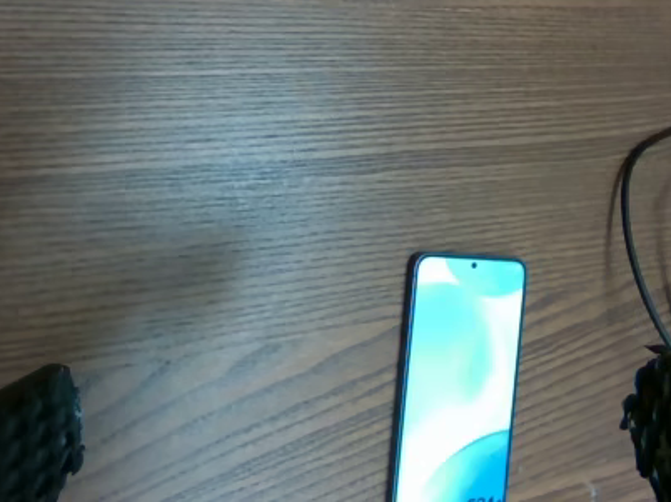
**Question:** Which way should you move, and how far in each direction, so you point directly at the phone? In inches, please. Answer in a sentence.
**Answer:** The end effector points straight at the phone after shifting 2.6 inches right and 6.5 inches down.

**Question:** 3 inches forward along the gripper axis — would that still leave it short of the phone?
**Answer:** Yes.

